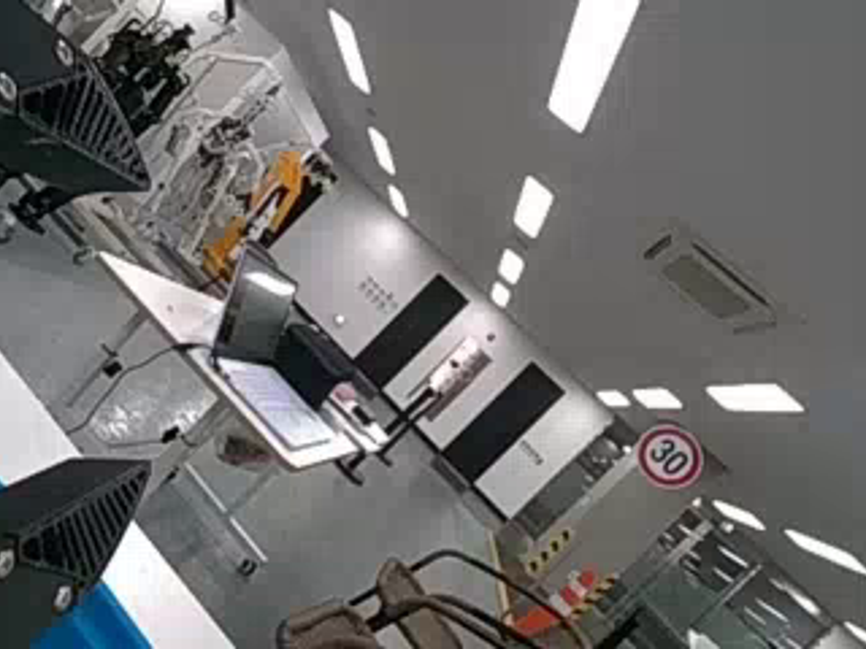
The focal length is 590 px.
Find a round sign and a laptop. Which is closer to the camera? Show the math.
Round sign: pixel (667, 444), depth ≈ 433.8 cm
Laptop: pixel (261, 293), depth ≈ 128.7 cm
Comparison: 128.7 < 433.8
Answer: laptop
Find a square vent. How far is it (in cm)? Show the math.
Position in the image: (704, 277)
Edge pixels: (657, 241), (767, 329)
Size in the image = √((767 − 657)² + (329 − 241)²) = 141 px
True size ≈ 85.8 cm
Depth = focal length × true size ÷ size in the image = 590 × 85.8 ÷ 141 = 359.0 cm
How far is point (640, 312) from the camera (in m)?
5.16
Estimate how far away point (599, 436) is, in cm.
902.1
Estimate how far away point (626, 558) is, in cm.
706.9
